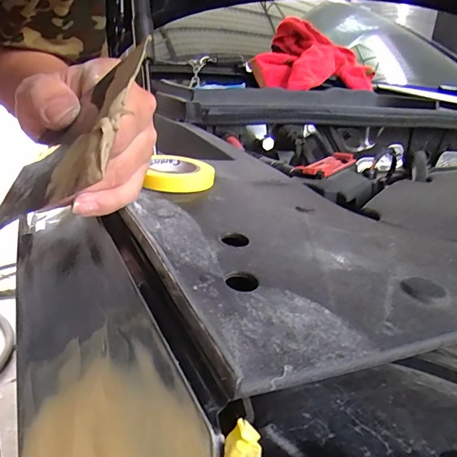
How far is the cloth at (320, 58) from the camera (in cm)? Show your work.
Opposite edges: (249, 66), (373, 68)
Physical size: about 29.4 cm
Size in pixels = sqrt((373 - 249)^2 + (68 - 66)^2) = 124 px
Focal length: about 400 px
Depth = focal length * physical size / size in pixels = 400 * 29.4 / 124 = 94.8 cm
